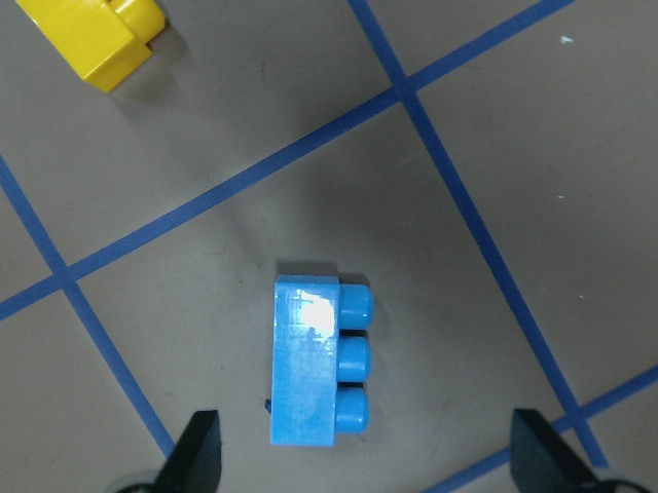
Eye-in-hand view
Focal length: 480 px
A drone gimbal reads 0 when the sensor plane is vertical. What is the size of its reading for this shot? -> 85°
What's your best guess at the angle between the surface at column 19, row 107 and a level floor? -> 0°
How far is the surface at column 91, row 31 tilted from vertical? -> 87°
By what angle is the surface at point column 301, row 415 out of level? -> 2°
